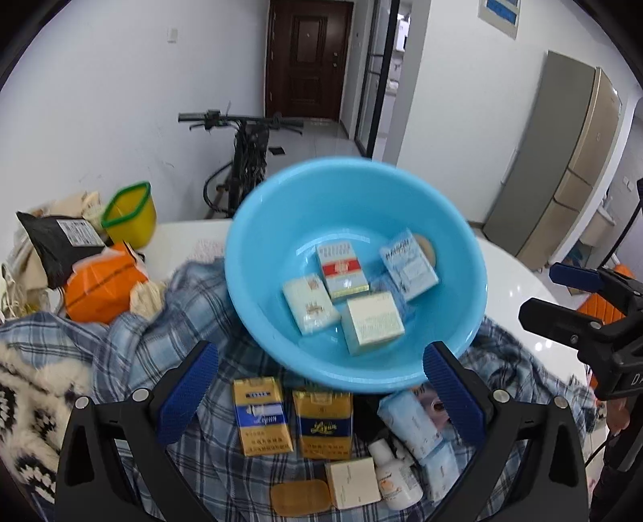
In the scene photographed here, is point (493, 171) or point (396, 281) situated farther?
point (493, 171)

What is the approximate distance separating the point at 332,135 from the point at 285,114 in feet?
3.593

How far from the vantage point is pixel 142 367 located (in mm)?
170

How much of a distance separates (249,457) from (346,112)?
388.5 centimetres

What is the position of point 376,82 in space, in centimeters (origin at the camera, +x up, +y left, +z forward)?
(190.8, -55.8, 192.1)

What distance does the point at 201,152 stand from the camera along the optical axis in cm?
131.7

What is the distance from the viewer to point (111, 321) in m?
0.273

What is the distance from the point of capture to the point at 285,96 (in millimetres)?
3189

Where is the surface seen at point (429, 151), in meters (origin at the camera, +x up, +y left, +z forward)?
(0.785, -0.712, 1.380)

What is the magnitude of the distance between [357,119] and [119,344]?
338.2cm

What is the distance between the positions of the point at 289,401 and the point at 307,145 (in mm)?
2960

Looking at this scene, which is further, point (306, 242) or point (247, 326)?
point (306, 242)

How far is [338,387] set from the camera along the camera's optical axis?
0.620 ft

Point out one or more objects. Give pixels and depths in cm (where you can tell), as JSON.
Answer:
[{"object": "bicycle", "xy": [249, 148]}, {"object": "plaid shirt", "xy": [140, 353], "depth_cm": 17.3}, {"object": "tan case", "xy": [299, 498]}, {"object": "cream box", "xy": [351, 488]}, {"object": "white bottle", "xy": [392, 482]}, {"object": "light blue basin", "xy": [257, 225], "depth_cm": 28.4}]

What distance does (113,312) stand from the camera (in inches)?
10.75

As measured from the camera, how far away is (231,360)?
0.260 meters

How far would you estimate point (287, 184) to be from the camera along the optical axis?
1.025 feet

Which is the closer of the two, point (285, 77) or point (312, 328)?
point (312, 328)
